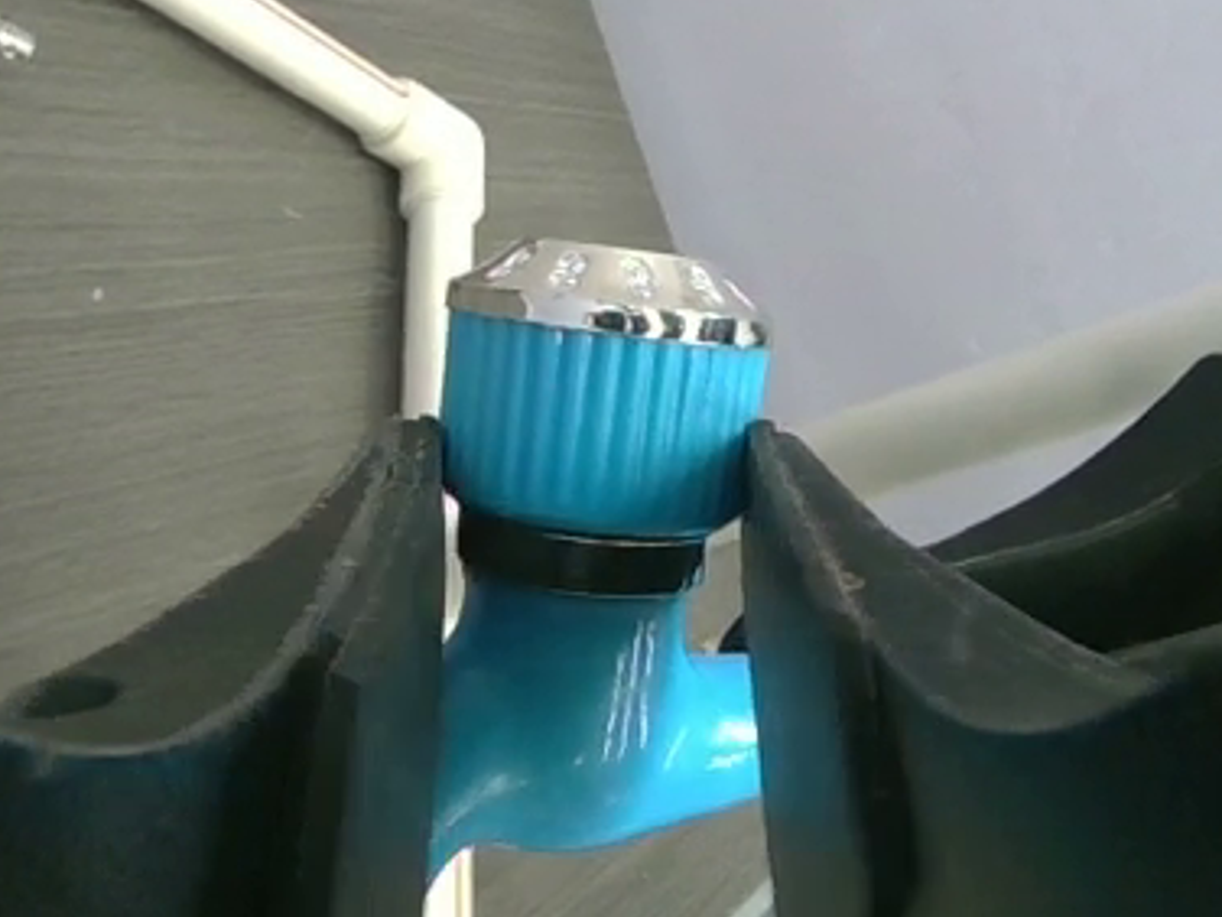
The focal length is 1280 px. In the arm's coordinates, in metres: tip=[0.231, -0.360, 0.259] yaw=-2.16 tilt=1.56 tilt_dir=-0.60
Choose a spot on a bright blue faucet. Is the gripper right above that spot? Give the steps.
Bright blue faucet: pixel (609, 369)
Going straight down, the gripper lands at: (602, 468)
Offset right in the picture ≈ -0.014 m
Offset up in the picture ≈ 0.001 m
Picture right, in the arm's axes = (cos(yaw), sin(yaw)) = (cos(-2.16), sin(-2.16)) = (-0.556, -0.831)
Picture up, in the arm's axes = (-sin(yaw), cos(yaw)) = (0.831, -0.556)
Move = offset right × picture right + offset up × picture up = -0.014 × (-0.556, -0.831) + 0.001 × (0.831, -0.556) = (0.009, 0.011) m
New position = tip + move = (0.231, -0.360) + (0.009, 0.011) = (0.240, -0.349) m
Distance to move = √(0.009² + 0.011²) = 0.014 m
Lined up (within 0.02 m)? 0.014 < 0.02, so yes
